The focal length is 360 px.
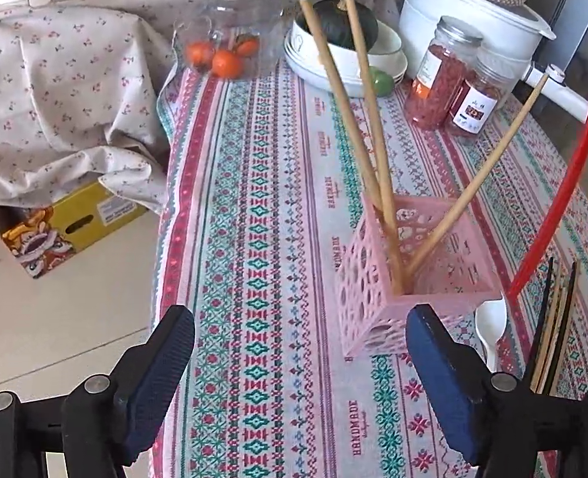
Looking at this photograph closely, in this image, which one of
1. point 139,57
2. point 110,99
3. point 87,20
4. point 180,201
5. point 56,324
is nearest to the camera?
point 180,201

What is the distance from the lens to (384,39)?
44.5cm

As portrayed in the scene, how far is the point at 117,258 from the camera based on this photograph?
61.2cm

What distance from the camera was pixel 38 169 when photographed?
0.456m

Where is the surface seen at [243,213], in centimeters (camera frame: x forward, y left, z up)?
(31.8, 4.5, 2.3)

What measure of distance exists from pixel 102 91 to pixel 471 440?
572 mm

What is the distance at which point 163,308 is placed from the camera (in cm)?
25.8

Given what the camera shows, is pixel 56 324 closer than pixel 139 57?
No

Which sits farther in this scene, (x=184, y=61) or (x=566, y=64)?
(x=566, y=64)

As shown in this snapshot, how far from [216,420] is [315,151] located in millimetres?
282

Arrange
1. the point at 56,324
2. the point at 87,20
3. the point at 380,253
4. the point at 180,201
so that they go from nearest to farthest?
the point at 380,253, the point at 180,201, the point at 87,20, the point at 56,324

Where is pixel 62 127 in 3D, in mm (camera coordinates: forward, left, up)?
(444, 352, 162)

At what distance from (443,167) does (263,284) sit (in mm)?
269

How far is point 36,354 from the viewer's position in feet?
1.579

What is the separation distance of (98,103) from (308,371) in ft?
1.583

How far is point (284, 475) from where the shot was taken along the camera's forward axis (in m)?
0.200

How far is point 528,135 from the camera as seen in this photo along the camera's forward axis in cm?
50.1

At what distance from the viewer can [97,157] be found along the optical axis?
20.17 inches

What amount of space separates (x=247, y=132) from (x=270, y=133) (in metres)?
0.026

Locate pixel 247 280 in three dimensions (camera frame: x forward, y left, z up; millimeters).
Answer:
(283, 37, -33)

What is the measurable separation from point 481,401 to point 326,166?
321 mm

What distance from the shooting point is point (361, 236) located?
0.230 meters
